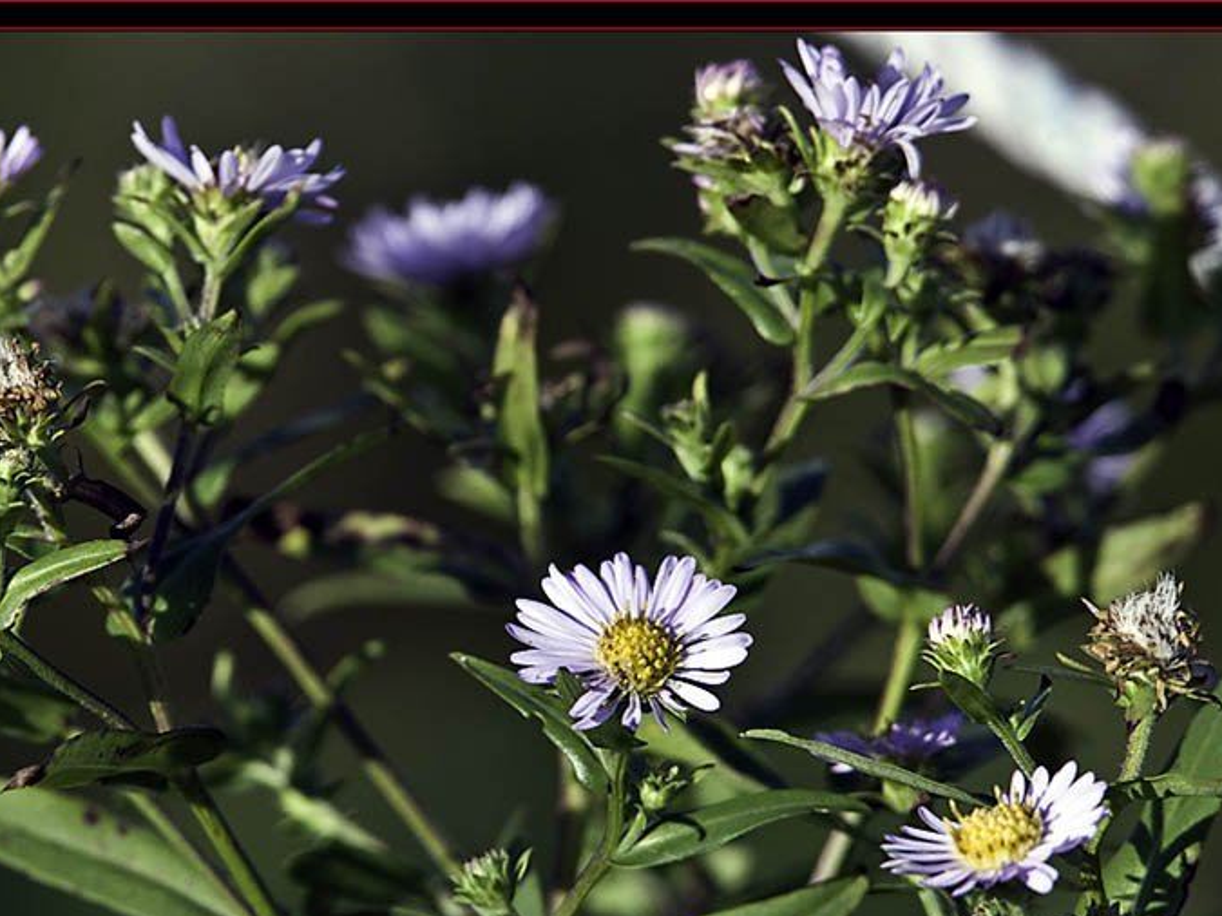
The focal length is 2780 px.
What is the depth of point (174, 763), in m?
0.331
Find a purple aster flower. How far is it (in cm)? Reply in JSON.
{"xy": [632, 638], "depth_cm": 33.0}
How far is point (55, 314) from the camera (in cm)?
39.2
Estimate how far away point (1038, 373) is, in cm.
40.7
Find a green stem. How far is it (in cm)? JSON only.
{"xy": [569, 904], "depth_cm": 33.1}
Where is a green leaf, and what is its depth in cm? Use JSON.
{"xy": [98, 864], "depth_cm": 38.9}
